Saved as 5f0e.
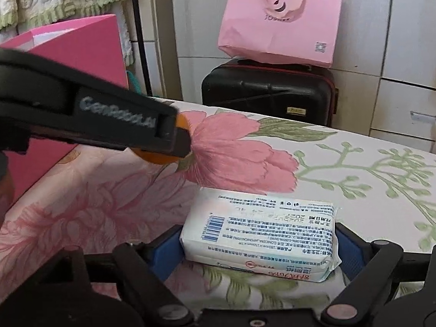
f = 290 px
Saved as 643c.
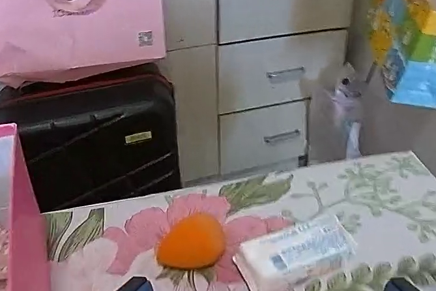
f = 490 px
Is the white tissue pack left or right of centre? right
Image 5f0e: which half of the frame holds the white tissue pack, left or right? right
